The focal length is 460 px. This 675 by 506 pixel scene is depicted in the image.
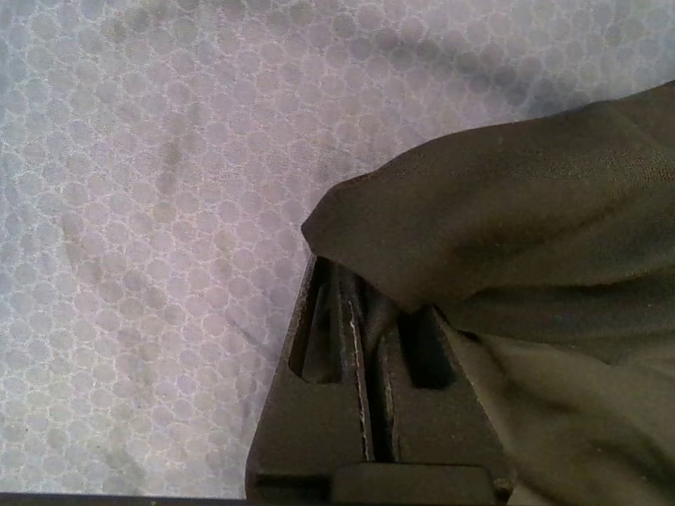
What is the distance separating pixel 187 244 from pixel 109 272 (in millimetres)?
26

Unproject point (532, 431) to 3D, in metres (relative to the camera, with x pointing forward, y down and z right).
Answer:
(0.146, 0.057, 0.062)

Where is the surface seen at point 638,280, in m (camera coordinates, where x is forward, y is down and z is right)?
(0.132, 0.008, 0.085)

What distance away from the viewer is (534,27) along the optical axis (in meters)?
0.144

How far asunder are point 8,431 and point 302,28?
0.518ft

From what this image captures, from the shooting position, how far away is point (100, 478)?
14.4cm

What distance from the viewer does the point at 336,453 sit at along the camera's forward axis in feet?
0.235

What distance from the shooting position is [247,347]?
146 mm

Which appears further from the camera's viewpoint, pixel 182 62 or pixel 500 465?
pixel 182 62

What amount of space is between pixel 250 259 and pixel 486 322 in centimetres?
7.4

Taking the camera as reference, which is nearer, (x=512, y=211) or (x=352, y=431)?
(x=352, y=431)

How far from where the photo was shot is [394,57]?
145mm

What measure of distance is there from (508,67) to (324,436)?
0.127m

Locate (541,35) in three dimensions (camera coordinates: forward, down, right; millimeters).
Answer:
(144, -67, 63)

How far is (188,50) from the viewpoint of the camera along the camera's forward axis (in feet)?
0.449

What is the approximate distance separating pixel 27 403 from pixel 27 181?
7.0 cm

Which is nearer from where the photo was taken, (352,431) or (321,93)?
(352,431)

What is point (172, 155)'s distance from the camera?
5.46 inches

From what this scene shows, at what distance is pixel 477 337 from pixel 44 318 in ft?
0.439

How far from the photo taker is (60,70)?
0.132m

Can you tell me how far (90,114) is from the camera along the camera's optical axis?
0.134 meters
